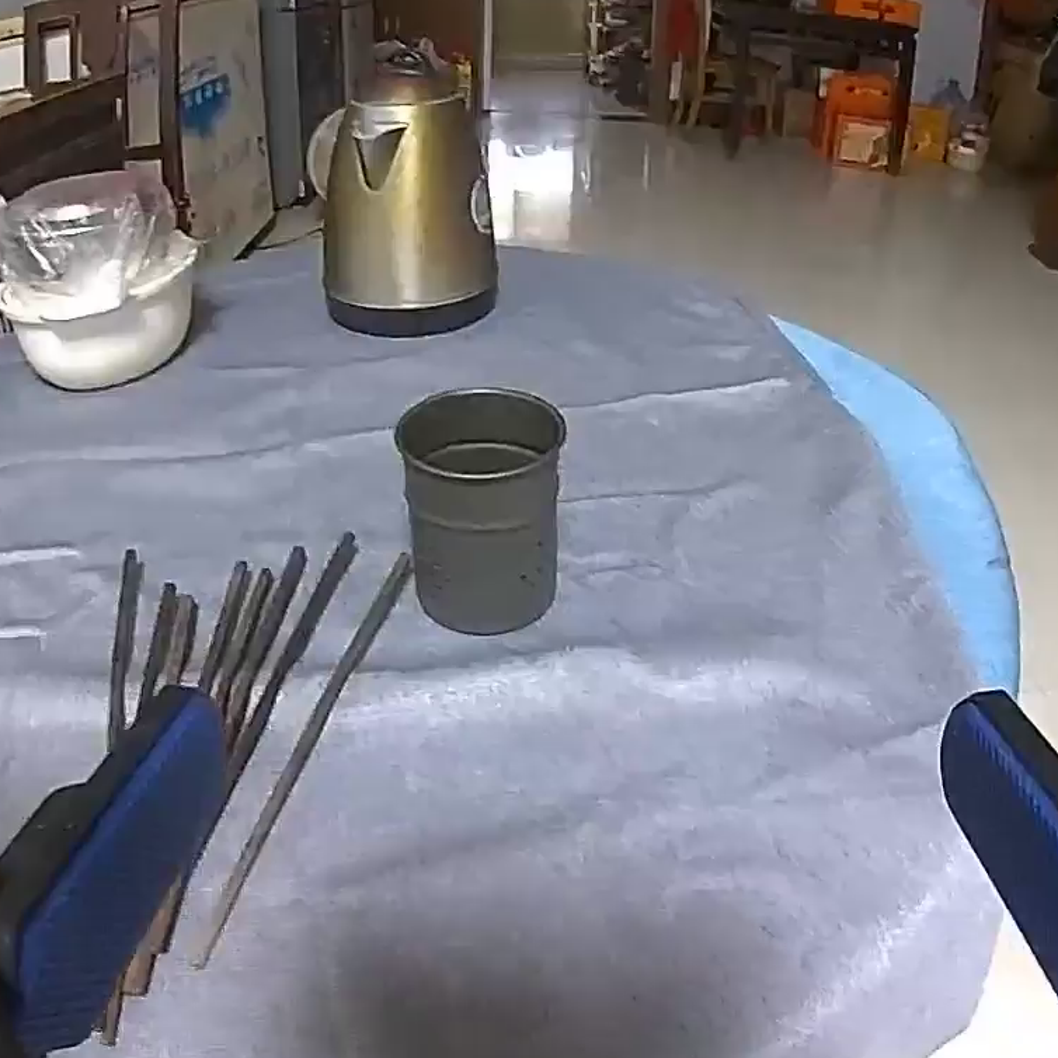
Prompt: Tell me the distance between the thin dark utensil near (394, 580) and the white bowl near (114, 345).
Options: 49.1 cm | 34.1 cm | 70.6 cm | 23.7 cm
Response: 34.1 cm

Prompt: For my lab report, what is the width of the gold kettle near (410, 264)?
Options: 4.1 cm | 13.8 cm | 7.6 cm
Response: 13.8 cm

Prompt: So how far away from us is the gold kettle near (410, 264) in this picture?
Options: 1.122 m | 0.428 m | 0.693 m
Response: 0.693 m

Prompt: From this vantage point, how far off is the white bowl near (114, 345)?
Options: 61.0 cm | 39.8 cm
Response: 61.0 cm

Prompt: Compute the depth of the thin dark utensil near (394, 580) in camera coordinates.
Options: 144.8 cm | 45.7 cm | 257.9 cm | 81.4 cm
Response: 45.7 cm

